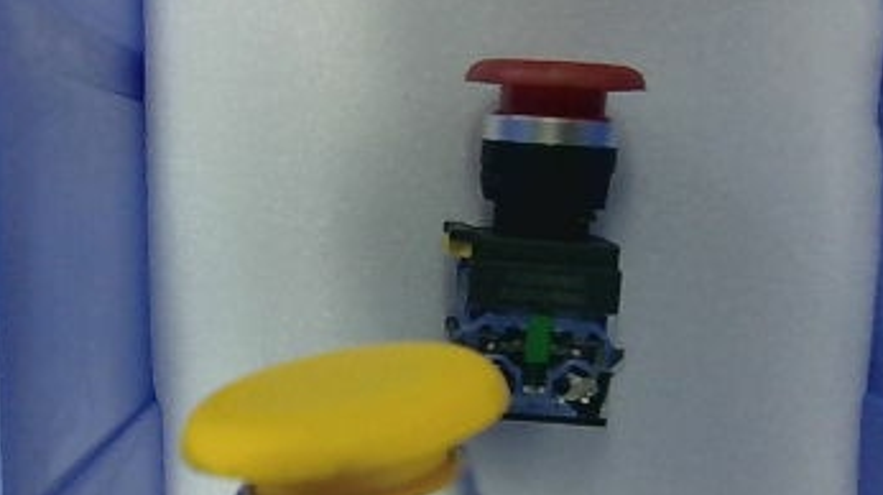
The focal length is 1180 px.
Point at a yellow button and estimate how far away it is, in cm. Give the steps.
Position in the image: (333, 429)
Opposite edges: (182, 446), (503, 408)
Apparent span = √((503 - 182)² + (446 - 408)²) = 323 px
Physical span ≈ 4.1 cm
Depth = focal length · physical span / apparent span = 1180 · 4.1 / 323 = 15.0 cm
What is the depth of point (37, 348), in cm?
20.2
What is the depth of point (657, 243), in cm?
28.0
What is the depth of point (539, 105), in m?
0.250
